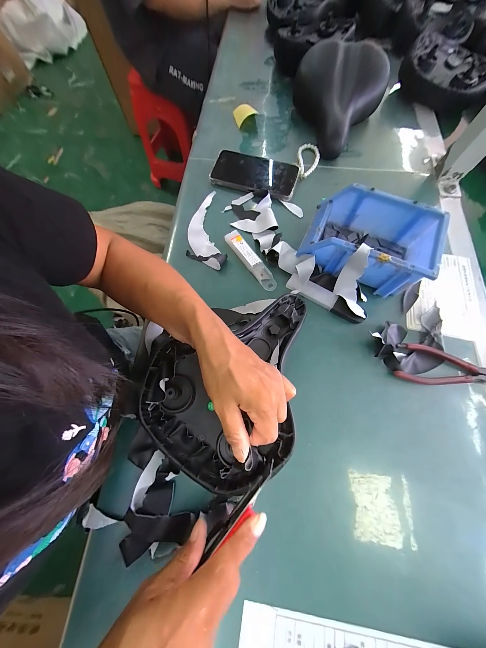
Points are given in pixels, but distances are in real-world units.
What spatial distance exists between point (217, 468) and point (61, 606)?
3.510 ft

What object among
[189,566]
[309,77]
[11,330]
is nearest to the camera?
[11,330]

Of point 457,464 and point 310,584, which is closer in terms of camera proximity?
point 310,584

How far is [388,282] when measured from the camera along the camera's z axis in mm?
323

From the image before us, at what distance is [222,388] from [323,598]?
0.861 feet

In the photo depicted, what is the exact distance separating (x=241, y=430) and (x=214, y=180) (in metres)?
0.45

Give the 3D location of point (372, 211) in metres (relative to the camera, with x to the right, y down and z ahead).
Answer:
(0.210, -0.182, 0.354)

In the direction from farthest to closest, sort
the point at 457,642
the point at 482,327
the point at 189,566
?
the point at 482,327, the point at 457,642, the point at 189,566

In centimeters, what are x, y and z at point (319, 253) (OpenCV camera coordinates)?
(11.6, -10.6, 33.3)

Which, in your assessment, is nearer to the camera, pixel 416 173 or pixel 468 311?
pixel 468 311

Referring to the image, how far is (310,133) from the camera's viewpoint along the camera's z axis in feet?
1.63

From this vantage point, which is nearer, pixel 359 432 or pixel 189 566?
pixel 189 566

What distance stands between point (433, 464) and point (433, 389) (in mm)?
95

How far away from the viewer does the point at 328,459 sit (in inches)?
11.00

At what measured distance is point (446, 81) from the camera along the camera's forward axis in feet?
1.65

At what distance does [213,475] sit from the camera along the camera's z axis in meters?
0.23

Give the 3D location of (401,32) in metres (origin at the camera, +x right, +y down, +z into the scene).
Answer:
(0.464, -0.855, 0.644)

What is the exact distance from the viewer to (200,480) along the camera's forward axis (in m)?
0.23

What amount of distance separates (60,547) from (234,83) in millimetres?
1721

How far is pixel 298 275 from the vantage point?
0.34m

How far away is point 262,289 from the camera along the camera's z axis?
0.36 meters

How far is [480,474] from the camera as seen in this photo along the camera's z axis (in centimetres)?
27.0

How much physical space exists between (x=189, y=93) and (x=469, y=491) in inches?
57.94
